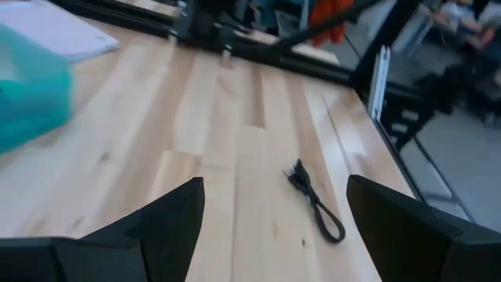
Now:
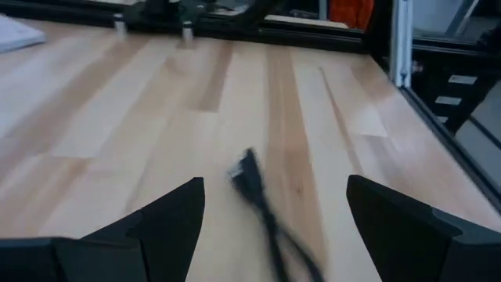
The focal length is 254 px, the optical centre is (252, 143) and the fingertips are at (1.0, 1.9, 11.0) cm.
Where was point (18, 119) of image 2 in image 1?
[139, 121]
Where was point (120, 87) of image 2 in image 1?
[194, 100]
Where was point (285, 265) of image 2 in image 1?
[325, 226]
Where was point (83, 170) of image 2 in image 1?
[200, 164]
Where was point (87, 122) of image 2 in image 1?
[186, 128]
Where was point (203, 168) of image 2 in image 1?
[269, 168]
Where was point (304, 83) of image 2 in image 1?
[314, 109]
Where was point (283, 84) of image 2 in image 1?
[301, 109]
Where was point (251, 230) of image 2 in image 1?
[303, 210]
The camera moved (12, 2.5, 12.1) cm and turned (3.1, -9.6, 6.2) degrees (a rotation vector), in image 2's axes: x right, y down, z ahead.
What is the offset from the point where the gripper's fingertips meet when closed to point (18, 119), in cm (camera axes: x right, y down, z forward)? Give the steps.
Match in image 1: (139, 121)
Lens distortion: small
Without the rotation = (139, 121) rotated by (-3.1, 9.6, -6.2) degrees = (186, 145)
Shift in x = 186 - 18 = 168 px
Pixels from centre = 186 - 252 = -66 px
Depth = (focal length × move right - pixels from centre × move ahead) / shift = (254 × 12 - (-66) × 12.1) / 168 = (3048 - (-798.6)) / 168 = 3846.6 / 168 = 22.9 cm
Right of the camera ≈ -21.4 cm
Down from the camera ≈ -2.2 cm
From the fingertips = (right, down, depth) - fingertips = (-21.4, -2.2, 22.9) - (1.0, 1.9, 11.0) = (-22.4, -4.1, 11.9) cm
If I closed now, would that point be between the fingertips? no
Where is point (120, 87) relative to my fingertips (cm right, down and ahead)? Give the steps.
Match in image 1: (194, 100)
Lens distortion: small
Without the rotation = (194, 100) rotated by (-3.1, 9.6, -6.2) degrees = (234, 119)
Shift in x = 234 - 120 = 114 px
Pixels from centre = 234 - 252 = -18 px
Depth = (focal length × move right - pixels from centre × move ahead) / shift = (254 × 12 - (-18) × 12.1) / 114 = (3048 - (-217.8)) / 114 = 3265.8 / 114 = 28.6 cm
Right of the camera ≈ -15.0 cm
Down from the camera ≈ -6.4 cm
From the fingertips = (right, down, depth) - fingertips = (-15.0, -6.4, 28.6) - (1.0, 1.9, 11.0) = (-16.0, -8.3, 17.6) cm
If I closed now, would that point be between the fingertips? no
